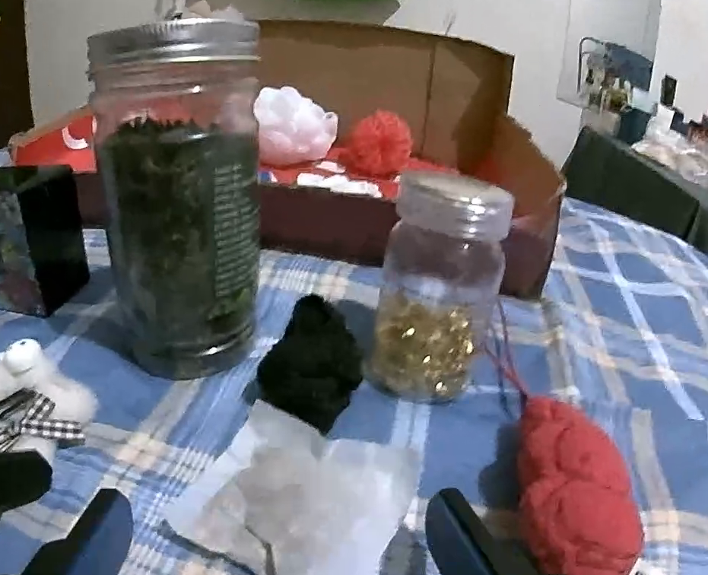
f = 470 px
what is distance of the spot at (505,209) to the camera
Its depth is about 0.151 m.
From this vantage point, how far off is the spot at (288,57)?
Looks like 0.451 m.
0.17 m — is the spot at (68,135) closer than that to the camera?
no
Which lies at the greater depth: the spot at (91,186) or the spot at (138,13)?
Probably the spot at (138,13).
